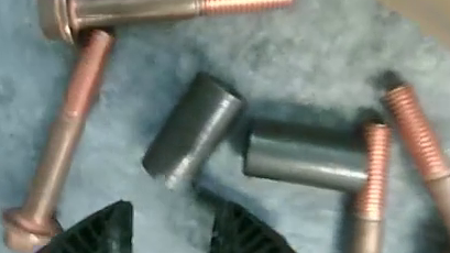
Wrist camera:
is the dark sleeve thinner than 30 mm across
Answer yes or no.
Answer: yes
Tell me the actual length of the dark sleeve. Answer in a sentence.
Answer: The actual length of the dark sleeve is close to 32 mm.
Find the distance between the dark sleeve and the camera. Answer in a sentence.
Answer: The camera is separated from the dark sleeve by 144 mm.
